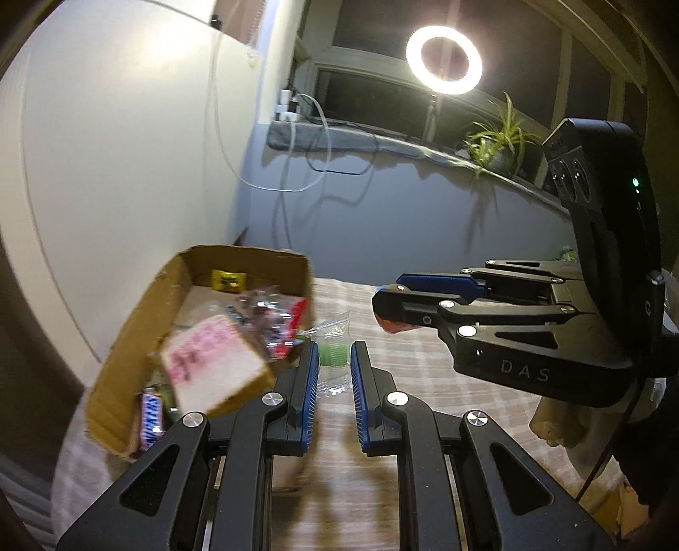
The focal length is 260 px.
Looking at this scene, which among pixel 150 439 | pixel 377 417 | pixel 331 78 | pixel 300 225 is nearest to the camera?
pixel 377 417

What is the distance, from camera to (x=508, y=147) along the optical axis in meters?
0.557

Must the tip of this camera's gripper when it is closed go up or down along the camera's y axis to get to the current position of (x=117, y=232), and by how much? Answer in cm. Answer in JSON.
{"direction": "up", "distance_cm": 8.6}

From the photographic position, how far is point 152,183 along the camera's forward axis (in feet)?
0.825

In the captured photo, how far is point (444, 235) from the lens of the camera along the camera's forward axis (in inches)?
28.29

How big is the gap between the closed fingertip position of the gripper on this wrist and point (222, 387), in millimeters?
89

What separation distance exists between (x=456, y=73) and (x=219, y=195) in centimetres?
78.6

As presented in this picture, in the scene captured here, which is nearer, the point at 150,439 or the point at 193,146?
the point at 150,439

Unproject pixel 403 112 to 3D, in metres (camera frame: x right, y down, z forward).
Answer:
(0.348, -0.864, 1.102)

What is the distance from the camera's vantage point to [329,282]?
1.172ft

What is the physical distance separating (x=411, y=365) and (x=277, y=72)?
2.624 ft

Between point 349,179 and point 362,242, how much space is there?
0.187 meters

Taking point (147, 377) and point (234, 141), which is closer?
point (147, 377)

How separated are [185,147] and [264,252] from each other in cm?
21.7

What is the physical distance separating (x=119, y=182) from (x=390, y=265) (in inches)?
28.35

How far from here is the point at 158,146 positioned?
23.7cm

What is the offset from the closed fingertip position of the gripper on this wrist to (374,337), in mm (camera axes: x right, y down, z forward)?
(44, 29, 160)

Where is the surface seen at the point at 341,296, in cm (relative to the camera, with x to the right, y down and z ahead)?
(0.9, 1.9, 33.9)

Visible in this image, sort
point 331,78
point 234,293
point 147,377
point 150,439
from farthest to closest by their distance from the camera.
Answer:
point 331,78, point 234,293, point 147,377, point 150,439

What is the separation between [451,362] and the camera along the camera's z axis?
27.3 centimetres

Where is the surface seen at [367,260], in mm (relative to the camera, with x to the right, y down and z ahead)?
(97, -63, 782)

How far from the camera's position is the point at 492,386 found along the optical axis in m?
0.249

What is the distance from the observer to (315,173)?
2.083 feet

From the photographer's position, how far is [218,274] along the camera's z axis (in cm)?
29.3

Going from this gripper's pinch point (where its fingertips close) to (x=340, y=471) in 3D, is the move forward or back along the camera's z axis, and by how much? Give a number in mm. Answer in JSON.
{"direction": "forward", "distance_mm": 32}

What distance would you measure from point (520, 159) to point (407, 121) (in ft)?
2.461

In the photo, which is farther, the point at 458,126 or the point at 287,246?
the point at 458,126
